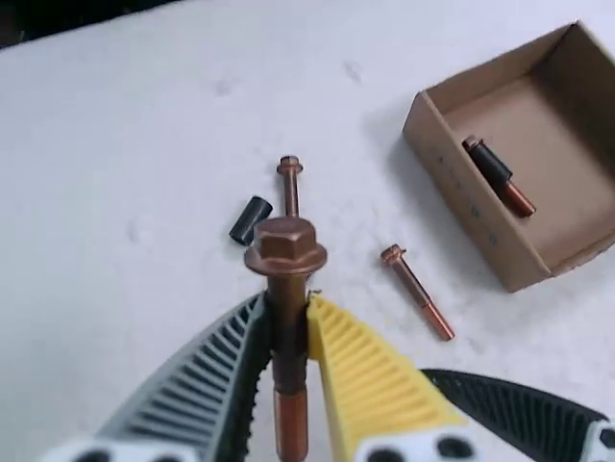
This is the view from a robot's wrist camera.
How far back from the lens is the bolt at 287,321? Close to 12 centimetres.
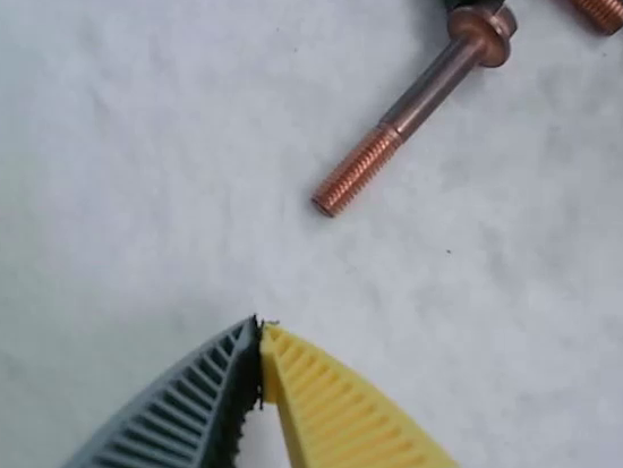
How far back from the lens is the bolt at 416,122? Close to 14 centimetres.
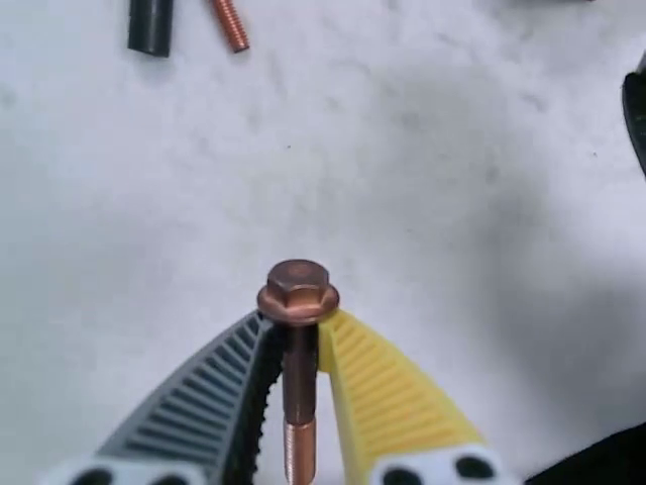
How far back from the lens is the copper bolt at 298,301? Close to 12 centimetres.
